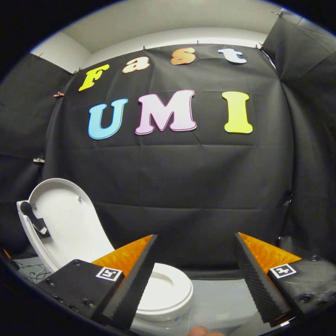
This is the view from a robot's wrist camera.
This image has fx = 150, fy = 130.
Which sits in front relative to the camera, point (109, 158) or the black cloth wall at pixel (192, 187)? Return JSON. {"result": "black cloth wall at pixel (192, 187)"}
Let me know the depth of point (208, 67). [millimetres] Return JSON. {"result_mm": 883}
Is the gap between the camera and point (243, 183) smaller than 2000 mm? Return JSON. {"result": true}
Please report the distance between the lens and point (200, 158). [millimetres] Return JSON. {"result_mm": 762}
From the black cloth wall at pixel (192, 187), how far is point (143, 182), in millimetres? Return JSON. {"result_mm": 269}
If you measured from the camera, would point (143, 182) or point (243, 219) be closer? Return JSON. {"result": "point (243, 219)"}
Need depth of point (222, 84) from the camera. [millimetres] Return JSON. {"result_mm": 826}
